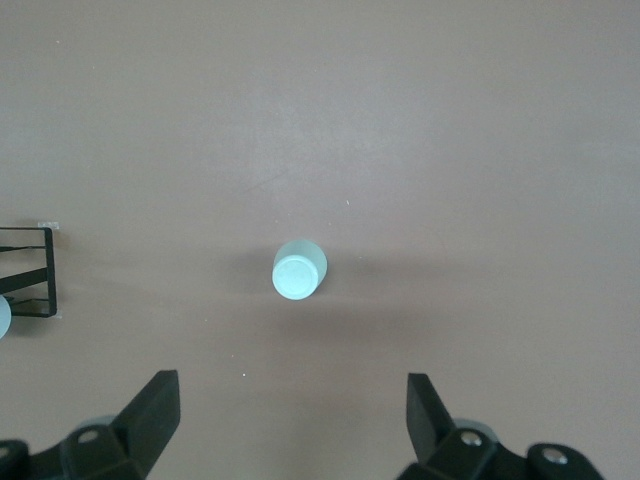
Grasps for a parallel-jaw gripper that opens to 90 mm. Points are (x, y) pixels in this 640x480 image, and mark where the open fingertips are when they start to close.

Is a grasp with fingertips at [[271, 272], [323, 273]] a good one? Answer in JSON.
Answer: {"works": true}

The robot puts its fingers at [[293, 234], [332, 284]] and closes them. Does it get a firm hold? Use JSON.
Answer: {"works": false, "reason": "slips"}

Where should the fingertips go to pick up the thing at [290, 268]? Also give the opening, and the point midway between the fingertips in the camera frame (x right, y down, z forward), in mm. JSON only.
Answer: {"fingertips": [[270, 258], [326, 279]], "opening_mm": 78, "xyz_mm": [-31, 35, 503]}

